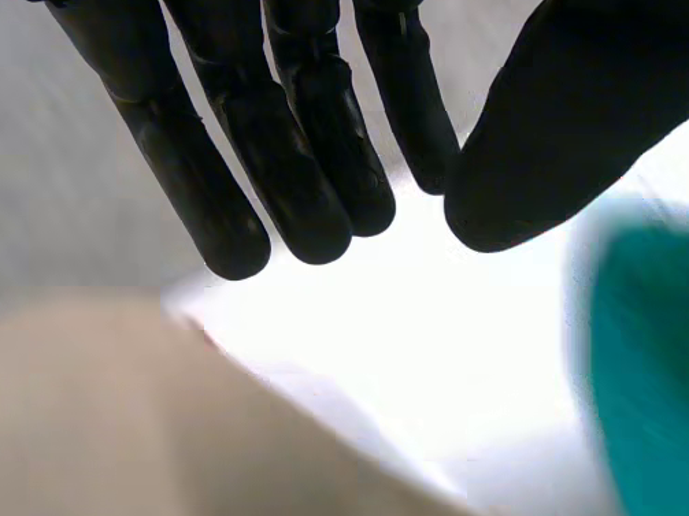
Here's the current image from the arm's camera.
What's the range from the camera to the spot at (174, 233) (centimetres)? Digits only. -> 60.0
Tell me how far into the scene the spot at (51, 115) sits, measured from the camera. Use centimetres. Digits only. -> 51.7
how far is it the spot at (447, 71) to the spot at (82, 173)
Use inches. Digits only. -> 17.5
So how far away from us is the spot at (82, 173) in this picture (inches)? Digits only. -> 21.4
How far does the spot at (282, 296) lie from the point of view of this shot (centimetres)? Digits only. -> 48.9
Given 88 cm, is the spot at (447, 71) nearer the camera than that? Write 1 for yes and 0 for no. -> 1
